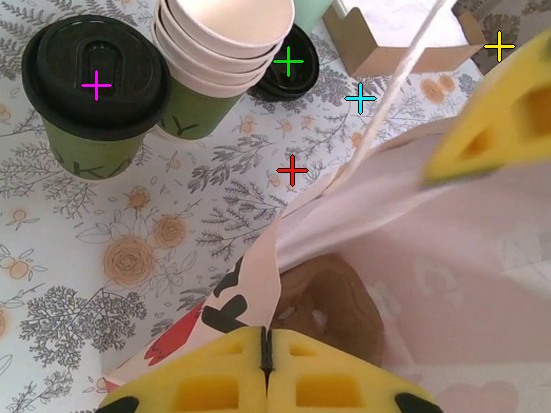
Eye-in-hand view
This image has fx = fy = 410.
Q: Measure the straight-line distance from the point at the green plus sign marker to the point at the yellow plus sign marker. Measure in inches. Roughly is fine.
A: 17 inches
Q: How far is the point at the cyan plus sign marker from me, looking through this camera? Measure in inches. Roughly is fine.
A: 20 inches
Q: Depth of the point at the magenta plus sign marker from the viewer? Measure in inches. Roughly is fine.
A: 9 inches
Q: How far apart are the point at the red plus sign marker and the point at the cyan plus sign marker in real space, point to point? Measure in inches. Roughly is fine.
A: 6 inches
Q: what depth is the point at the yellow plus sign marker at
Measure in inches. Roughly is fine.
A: 27 inches
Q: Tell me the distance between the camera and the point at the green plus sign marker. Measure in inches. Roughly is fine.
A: 18 inches
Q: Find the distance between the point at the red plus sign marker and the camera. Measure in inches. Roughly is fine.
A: 17 inches
